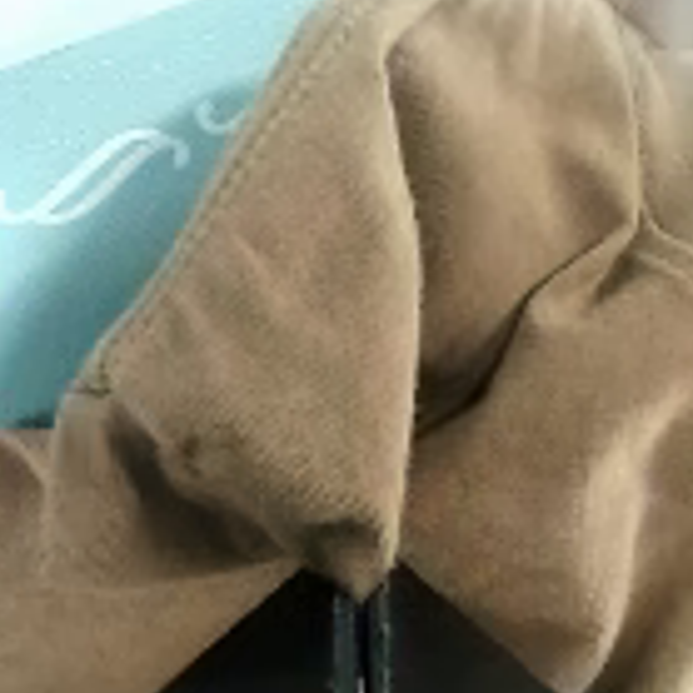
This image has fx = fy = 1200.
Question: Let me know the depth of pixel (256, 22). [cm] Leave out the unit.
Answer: 18.8

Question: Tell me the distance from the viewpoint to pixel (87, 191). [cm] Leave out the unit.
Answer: 17.6

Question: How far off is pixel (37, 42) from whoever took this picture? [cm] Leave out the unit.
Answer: 16.2

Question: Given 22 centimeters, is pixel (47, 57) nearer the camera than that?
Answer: yes

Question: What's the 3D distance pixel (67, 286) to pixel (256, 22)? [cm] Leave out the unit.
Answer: 5.0

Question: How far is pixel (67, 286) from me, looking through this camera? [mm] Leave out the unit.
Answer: 180

